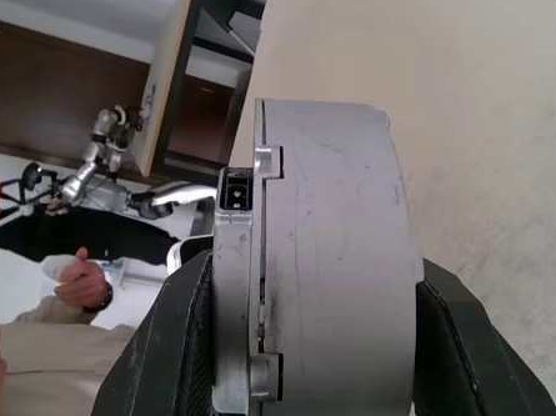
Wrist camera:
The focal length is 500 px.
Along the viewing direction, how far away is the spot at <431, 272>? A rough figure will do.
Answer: 9cm
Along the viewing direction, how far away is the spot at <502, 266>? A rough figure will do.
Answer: 24cm
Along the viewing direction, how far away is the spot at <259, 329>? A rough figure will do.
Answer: 8cm
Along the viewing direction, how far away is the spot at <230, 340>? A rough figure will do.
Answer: 8cm
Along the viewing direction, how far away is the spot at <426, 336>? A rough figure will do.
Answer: 8cm
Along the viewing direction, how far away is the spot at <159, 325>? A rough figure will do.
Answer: 7cm
